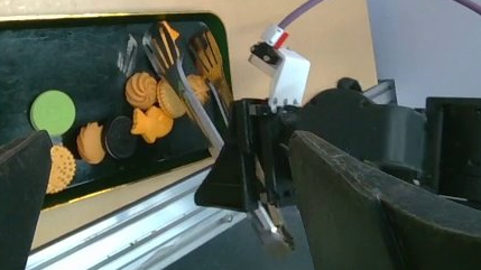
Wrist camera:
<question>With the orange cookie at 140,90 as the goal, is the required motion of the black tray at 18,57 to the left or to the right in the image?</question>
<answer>right</answer>
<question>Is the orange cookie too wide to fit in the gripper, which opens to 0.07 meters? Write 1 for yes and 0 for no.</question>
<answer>0</answer>
